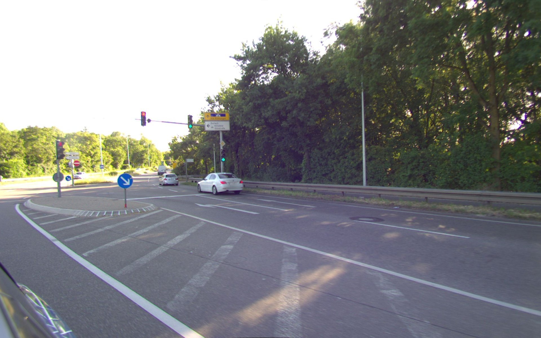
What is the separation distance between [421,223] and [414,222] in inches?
6.8

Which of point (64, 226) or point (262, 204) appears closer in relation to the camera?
point (64, 226)

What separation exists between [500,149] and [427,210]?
491cm

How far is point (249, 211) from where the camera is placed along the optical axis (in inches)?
424

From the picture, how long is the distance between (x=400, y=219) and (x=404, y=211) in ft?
7.49

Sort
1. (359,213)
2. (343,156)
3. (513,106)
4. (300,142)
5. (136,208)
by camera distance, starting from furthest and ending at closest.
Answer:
(300,142)
(343,156)
(513,106)
(136,208)
(359,213)

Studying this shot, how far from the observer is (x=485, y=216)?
8.77 m

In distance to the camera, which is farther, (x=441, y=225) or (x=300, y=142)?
(x=300, y=142)

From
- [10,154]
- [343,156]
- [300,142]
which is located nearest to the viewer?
[343,156]

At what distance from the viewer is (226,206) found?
12.9m

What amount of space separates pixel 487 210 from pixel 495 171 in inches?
162

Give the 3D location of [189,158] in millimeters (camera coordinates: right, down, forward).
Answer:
(-12561, -1562, 45968)

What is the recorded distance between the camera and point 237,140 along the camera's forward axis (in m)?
26.9

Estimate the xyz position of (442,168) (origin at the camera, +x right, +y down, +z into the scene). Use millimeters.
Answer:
(8404, -7, 13413)

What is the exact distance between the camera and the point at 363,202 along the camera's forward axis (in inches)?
482

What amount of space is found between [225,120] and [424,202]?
718 inches

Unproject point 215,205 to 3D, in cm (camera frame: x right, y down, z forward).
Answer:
(-240, 173, 1330)

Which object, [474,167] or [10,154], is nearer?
[474,167]

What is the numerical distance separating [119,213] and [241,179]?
8087 millimetres

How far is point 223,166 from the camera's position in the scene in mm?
36133

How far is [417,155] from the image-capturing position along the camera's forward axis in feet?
45.9

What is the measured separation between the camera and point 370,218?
353 inches

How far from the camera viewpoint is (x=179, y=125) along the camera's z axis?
2393 cm
